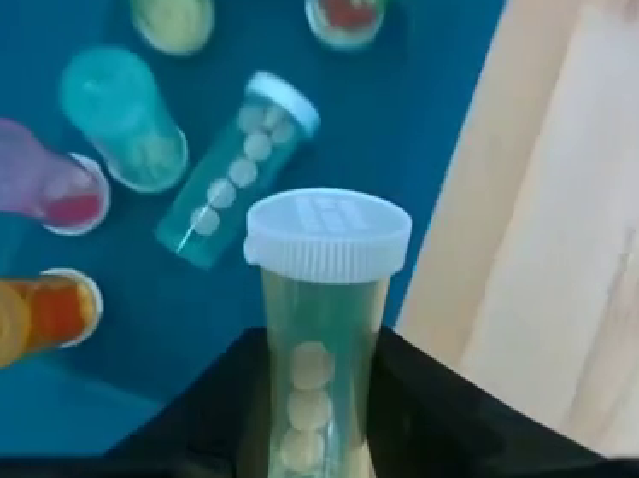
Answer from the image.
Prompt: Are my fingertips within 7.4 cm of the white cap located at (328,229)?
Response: yes

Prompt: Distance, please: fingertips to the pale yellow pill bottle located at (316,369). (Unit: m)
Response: roughly 0.018 m

